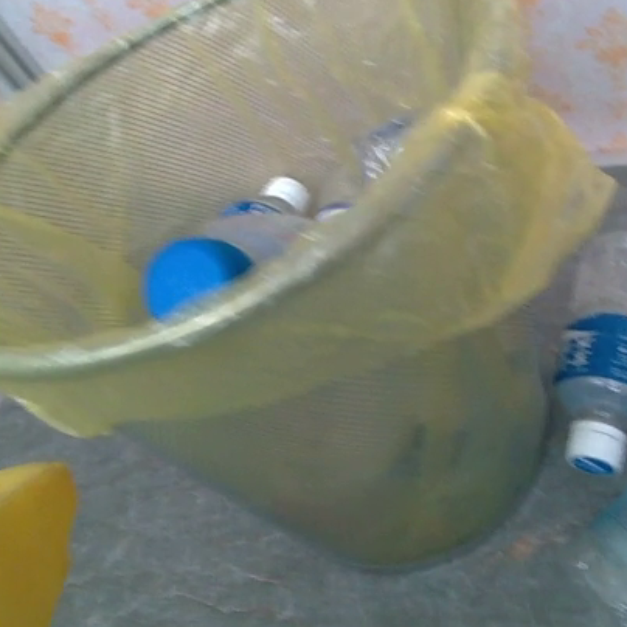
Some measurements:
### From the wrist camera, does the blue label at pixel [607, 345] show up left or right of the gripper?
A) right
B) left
A

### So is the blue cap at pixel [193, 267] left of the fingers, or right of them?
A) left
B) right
A

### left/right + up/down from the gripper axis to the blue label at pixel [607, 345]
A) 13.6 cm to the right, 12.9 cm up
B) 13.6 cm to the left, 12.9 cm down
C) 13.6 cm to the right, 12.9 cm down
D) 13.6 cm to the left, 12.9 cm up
C

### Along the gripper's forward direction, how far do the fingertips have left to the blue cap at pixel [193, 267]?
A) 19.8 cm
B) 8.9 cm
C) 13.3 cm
B

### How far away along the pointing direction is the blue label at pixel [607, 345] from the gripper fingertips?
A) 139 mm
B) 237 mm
B

